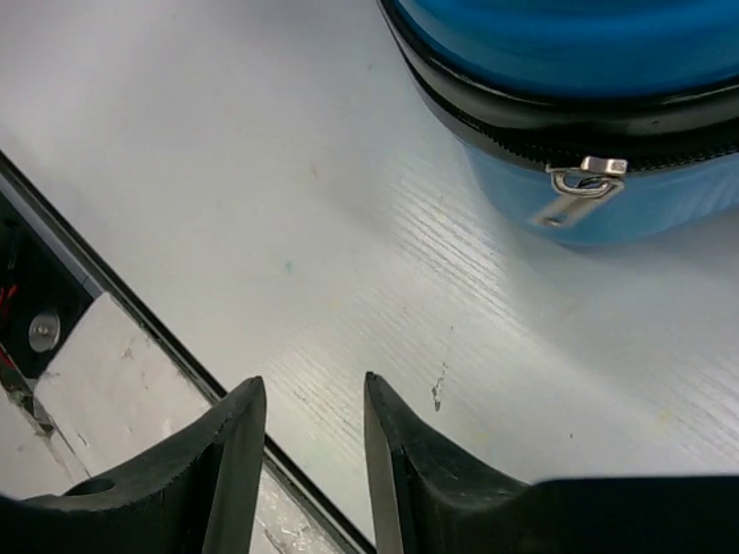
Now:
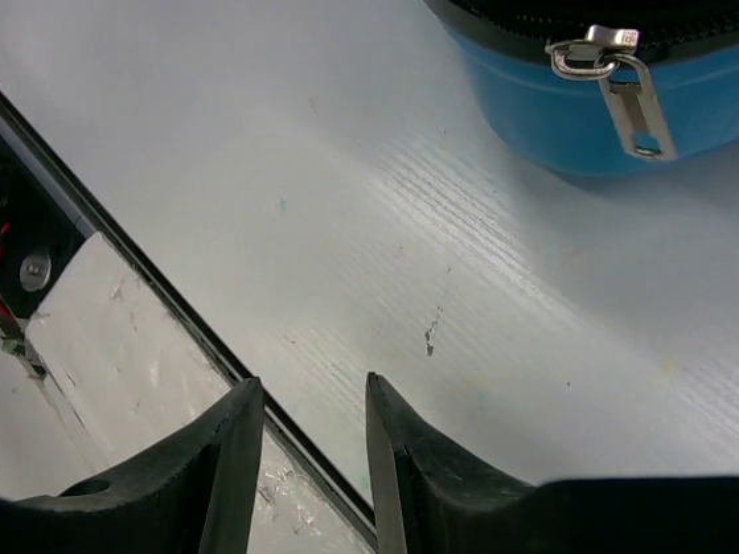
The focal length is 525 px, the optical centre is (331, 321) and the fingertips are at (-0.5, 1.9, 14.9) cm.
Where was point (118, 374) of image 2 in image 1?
[130, 433]
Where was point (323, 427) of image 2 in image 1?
[337, 483]
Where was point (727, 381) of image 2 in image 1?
[719, 431]
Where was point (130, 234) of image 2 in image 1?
[136, 293]
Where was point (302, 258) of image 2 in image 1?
[309, 317]
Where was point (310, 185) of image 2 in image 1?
[314, 247]
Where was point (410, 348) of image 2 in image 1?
[418, 403]
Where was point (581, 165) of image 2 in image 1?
[576, 237]
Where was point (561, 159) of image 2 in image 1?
[557, 233]
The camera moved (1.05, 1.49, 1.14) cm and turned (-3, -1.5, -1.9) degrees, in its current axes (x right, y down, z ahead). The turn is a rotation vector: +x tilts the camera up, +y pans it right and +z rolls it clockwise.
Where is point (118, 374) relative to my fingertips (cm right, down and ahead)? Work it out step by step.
In image 1: (130, 433)
Lens distortion: small
Without the rotation = (130, 433) rotated by (3, 1.5, 1.9) degrees = (144, 397)
Shift in x = 144 - 118 = 26 px
Pixels from centre = 144 - 331 = -187 px
Depth = (focal length · move right - pixels from centre · move ahead) / shift = (525 · 1.05 - (-187) · 1.14) / 26 = (551.25 - (-213.18)) / 26 = 764.43 / 26 = 29.4 cm
Right of the camera = (x - centre x) · depth / focal length = (118 - 331) · 29.4 / 525 = -11.9 cm
Down from the camera = (y - centre y) · depth / focal length = (374 - 321) · 29.4 / 525 = 3.0 cm
From the fingertips = (right, down, depth) - fingertips = (-11.9, 3.0, 29.4) - (-0.5, 1.9, 14.9) = (-11.4, 1.1, 14.5) cm
Would closing now pinch that exact spot? no
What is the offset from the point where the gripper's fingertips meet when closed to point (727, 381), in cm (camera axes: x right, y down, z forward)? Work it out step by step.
In image 1: (719, 431)
Lens distortion: small
Without the rotation = (719, 431) rotated by (3, 1.5, 1.9) degrees = (733, 418)
Shift in y = 418 - 381 = 37 px
Pixels from centre = 418 - 321 = 97 px
Depth = (focal length · move down - pixels from centre · move ahead) / shift = (525 · 1.49 - 97 · 1.14) / 37 = (782.25 - 110.58) / 37 = 671.67 / 37 = 18.2 cm
Right of the camera ≈ 14.0 cm
Down from the camera ≈ 2.1 cm
From the fingertips = (right, down, depth) - fingertips = (14.0, 2.1, 18.2) - (-0.5, 1.9, 14.9) = (14.5, 0.2, 3.3) cm
Would closing now pinch that exact spot? no
